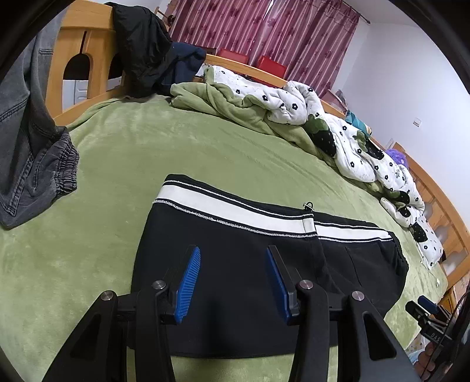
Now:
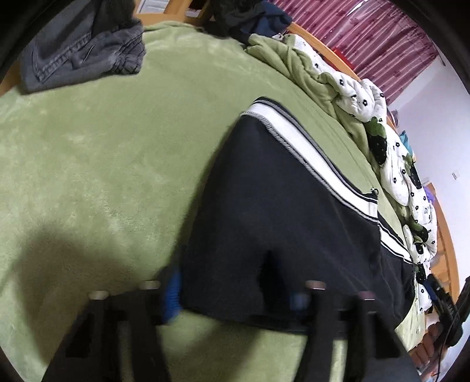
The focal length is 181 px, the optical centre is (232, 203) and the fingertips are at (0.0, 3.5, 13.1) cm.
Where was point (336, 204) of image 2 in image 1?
[262, 239]
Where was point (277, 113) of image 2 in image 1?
[182, 187]
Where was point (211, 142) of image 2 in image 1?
[137, 239]
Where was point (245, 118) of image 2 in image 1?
[154, 206]
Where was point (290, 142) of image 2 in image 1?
[197, 209]
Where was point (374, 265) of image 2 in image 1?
[322, 278]
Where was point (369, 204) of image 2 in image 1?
[303, 221]
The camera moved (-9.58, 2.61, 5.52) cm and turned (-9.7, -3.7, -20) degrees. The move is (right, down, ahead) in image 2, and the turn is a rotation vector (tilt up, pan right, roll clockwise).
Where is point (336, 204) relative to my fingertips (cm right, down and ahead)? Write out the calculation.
Match in image 1: (262, 239)
Lens distortion: too large to triangulate
Depth ≈ 21.4 cm
Right of the camera ≈ 14.0 cm
Down from the camera ≈ 0.0 cm
Offset = (right, down, depth) - fingertips = (14.0, 0.0, 21.4) - (0.0, 3.5, 13.1) = (14.0, -3.5, 8.3) cm
Would closing now pinch that exact spot? no
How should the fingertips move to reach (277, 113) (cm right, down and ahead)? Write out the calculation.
Match in image 1: (182, 187)
Lens distortion: too large to triangulate
Depth ≈ 20.2 cm
Right of the camera ≈ 5.7 cm
Down from the camera ≈ -11.4 cm
Offset = (right, down, depth) - fingertips = (5.7, -11.4, 20.2) - (0.0, 3.5, 13.1) = (5.7, -14.9, 7.1) cm
Would closing now pinch that exact spot? no
